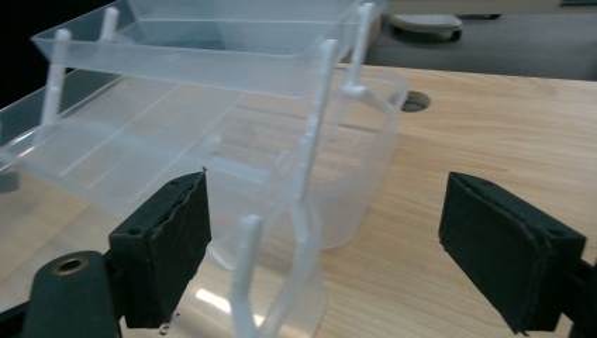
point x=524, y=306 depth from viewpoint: 68 millimeters
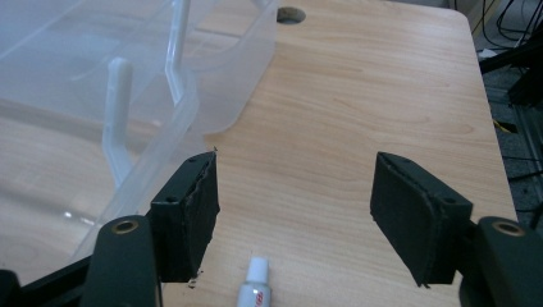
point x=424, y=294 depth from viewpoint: 191 millimeters
